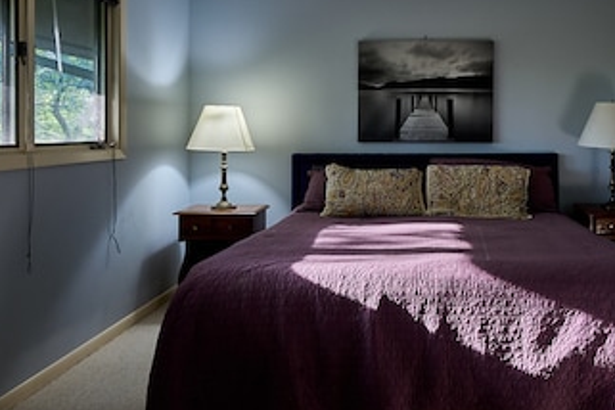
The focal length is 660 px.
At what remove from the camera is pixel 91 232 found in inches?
148

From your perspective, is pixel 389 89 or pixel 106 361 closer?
pixel 106 361

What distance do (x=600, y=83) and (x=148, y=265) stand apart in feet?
11.0

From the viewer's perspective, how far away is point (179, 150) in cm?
494

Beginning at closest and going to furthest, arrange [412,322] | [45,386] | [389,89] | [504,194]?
[412,322] < [45,386] < [504,194] < [389,89]

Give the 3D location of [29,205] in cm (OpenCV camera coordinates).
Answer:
(-122, 1, 322)

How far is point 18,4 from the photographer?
3.16m

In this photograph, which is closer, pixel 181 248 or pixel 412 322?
pixel 412 322

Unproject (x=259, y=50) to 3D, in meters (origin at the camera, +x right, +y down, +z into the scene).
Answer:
(-0.33, -1.13, 4.96)

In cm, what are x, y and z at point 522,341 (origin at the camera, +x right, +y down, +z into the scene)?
(76, 48, 225)

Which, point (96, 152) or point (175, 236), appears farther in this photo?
point (175, 236)

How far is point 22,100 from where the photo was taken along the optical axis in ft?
10.4

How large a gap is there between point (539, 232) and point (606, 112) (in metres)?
1.39

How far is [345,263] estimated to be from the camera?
8.31 ft

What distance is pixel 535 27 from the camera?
14.9 ft

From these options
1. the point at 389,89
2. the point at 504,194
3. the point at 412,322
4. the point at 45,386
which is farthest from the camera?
the point at 389,89

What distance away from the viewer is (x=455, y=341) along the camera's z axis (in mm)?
2295

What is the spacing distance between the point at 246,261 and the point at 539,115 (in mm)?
2846

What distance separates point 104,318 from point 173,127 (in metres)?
1.51

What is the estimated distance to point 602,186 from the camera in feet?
14.8

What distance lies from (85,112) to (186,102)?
50.7 inches

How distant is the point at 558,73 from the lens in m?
4.54

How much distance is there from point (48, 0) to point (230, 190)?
1.95 meters
